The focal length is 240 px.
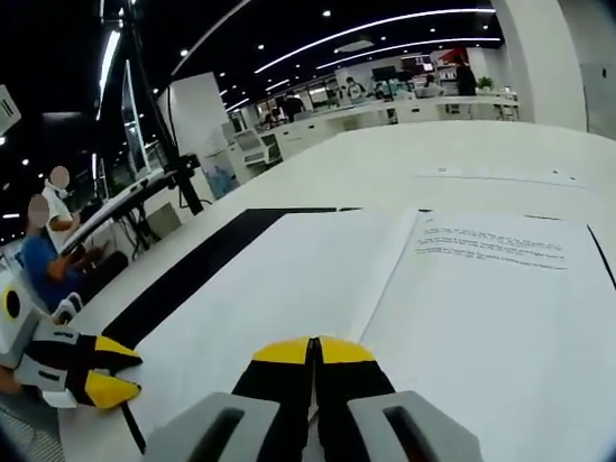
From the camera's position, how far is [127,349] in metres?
0.148

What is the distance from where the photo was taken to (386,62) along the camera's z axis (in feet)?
15.420

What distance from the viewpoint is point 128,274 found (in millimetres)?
348

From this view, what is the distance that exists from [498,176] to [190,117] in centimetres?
489.2

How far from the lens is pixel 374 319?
128mm

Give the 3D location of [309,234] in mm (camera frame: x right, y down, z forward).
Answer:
(1, 4, 256)

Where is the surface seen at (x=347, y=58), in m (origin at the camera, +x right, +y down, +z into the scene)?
(0.999, -4.446, 4.864)

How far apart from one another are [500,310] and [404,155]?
39.4 centimetres

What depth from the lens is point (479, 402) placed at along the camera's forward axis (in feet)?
0.202

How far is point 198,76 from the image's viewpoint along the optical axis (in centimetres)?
372.1

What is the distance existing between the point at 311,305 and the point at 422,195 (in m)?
0.198

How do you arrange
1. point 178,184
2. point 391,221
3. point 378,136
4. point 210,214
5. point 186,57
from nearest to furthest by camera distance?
1. point 391,221
2. point 210,214
3. point 178,184
4. point 378,136
5. point 186,57

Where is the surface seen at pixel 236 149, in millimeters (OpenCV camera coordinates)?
(-1053, -1200, 3229)

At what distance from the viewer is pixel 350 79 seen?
4.949m

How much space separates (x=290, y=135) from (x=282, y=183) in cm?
235.8

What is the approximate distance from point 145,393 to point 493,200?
38.1cm

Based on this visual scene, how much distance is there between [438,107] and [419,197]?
2.068 meters

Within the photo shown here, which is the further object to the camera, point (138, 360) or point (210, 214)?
point (210, 214)

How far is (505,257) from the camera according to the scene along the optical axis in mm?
124

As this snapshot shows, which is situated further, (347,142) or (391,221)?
(347,142)

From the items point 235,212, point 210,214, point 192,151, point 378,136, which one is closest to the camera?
point 235,212

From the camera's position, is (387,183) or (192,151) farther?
(192,151)

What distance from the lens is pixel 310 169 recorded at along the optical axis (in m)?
0.523
